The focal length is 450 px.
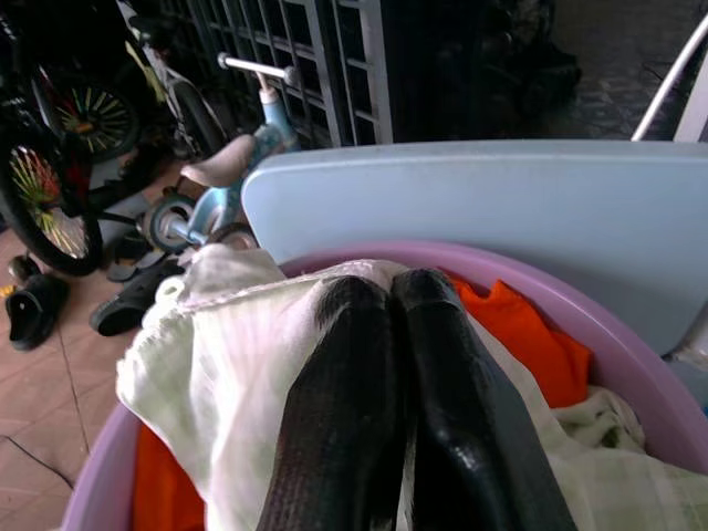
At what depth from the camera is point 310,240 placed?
38.3cm

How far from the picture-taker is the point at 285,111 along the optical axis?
127.9cm

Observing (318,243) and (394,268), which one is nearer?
(394,268)

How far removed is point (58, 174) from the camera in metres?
1.25

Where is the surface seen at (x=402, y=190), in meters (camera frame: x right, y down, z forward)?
(0.035, -0.052, 0.340)

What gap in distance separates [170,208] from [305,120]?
0.48 m

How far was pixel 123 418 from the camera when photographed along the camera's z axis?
26.9cm

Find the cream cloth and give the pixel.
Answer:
(232,355)

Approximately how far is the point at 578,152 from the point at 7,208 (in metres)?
1.23

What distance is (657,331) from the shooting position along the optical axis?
35.6cm

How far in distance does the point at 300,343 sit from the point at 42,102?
159.9 cm

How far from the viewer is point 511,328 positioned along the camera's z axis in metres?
0.29

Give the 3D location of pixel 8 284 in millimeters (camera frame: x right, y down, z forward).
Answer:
(-1062, 77, 1363)

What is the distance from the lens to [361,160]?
1.110 feet

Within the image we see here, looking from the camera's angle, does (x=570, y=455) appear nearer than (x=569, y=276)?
Yes

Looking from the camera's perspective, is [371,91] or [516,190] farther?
[371,91]

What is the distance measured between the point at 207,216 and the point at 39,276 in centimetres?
51.6

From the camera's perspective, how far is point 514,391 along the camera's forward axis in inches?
2.61
